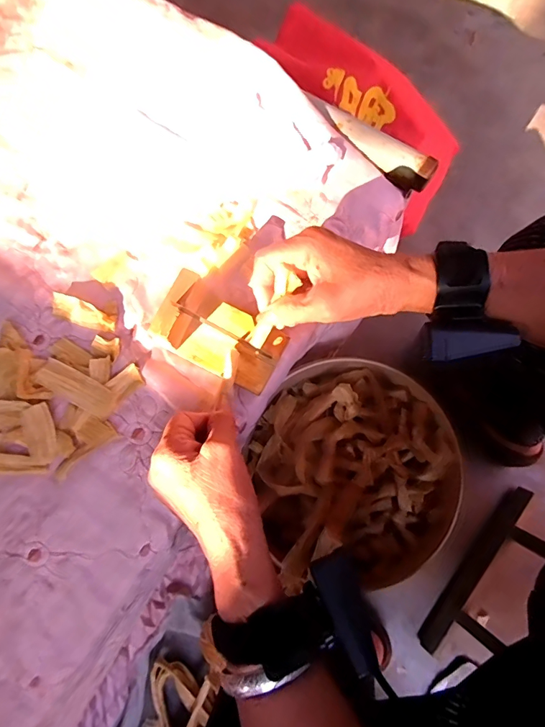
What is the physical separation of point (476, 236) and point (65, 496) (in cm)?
81.2

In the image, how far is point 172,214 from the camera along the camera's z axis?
1.387 ft

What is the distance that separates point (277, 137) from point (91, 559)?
1.433ft

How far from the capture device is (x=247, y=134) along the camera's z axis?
16.85 inches

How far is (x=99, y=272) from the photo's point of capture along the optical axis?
1.349ft

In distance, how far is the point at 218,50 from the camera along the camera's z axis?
432mm

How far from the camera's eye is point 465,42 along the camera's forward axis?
0.888 metres

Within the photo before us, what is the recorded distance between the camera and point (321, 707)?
9.66 inches

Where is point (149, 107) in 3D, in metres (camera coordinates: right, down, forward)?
(-0.134, -0.280, 0.450)

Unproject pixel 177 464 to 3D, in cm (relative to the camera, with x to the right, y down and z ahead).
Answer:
(-6.6, 7.0, 28.6)

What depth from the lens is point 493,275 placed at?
29.1 centimetres

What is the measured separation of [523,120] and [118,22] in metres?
0.796

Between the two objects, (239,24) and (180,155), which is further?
(239,24)

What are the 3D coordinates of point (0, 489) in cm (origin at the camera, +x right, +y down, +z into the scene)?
(-24.5, 11.4, 37.0)

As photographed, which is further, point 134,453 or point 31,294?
point 31,294

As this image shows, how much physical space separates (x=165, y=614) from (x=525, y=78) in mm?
1232

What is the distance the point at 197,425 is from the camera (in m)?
0.332

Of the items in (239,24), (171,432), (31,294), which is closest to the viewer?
(171,432)

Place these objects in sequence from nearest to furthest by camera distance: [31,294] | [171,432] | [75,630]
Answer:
[171,432], [75,630], [31,294]

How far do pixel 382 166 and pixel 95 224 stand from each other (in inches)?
11.80

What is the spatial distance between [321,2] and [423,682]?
1.343 metres

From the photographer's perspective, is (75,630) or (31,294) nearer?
(75,630)

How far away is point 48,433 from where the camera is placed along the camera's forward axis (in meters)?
0.376
